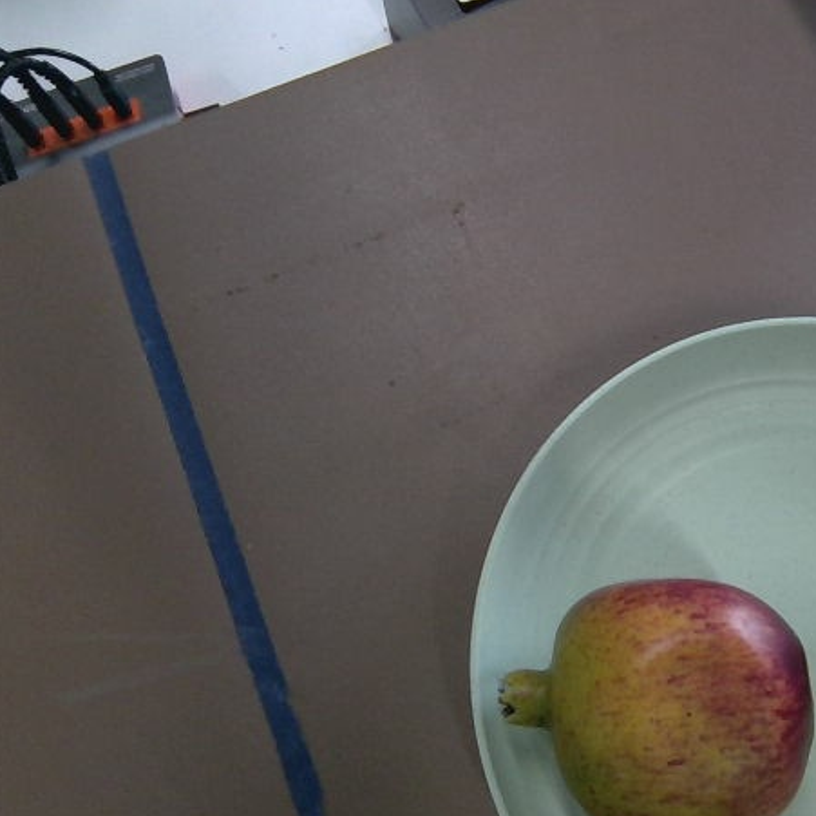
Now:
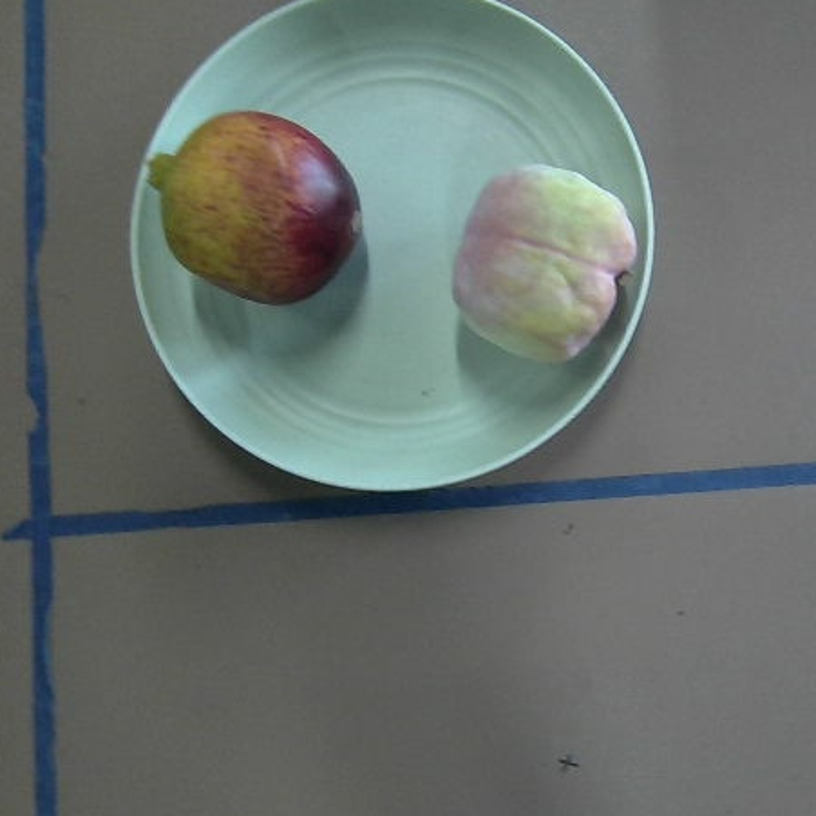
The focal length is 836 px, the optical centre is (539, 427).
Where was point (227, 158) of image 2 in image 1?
[671, 680]
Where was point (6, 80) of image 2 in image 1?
[203, 615]
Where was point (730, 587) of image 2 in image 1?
out of view
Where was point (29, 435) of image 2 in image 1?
out of view
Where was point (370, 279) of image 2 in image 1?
hidden
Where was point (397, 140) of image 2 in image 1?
[739, 513]
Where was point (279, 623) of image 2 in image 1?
out of view
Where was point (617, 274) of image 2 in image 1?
out of view
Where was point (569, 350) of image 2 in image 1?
out of view
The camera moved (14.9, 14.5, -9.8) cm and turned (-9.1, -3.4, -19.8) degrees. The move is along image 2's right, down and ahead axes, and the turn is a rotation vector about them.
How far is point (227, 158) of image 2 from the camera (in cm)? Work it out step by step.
Match in image 1: (671, 680)
Lens distortion: small
With the camera's turn undone = (671, 680) rotated by (9.1, 3.4, 19.8) degrees = (647, 581)
Shift in y = 581 - 158 = 423 px
Pixels from centre = 581 - 427 = 154 px
Depth = (focal length · move down - pixels from centre · move ahead) / shift = (836 · 14.5 - 154 · (-9.8)) / 423 = (12122 - (-1509.2)) / 423 = 13631.2 / 423 = 32.2 cm
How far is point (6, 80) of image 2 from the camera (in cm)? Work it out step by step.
Match in image 1: (203, 615)
Lens distortion: small
With the camera's turn undone = (203, 615) rotated by (9.1, 3.4, 19.8) degrees = (242, 368)
Shift in y = 368 - 80 = 288 px
Pixels from centre = 368 - 427 = -59 px
Depth = (focal length · move down - pixels from centre · move ahead) / shift = (836 · 14.5 - (-59) · (-9.8)) / 288 = (12122 - 578.2) / 288 = 11543.8 / 288 = 40.1 cm
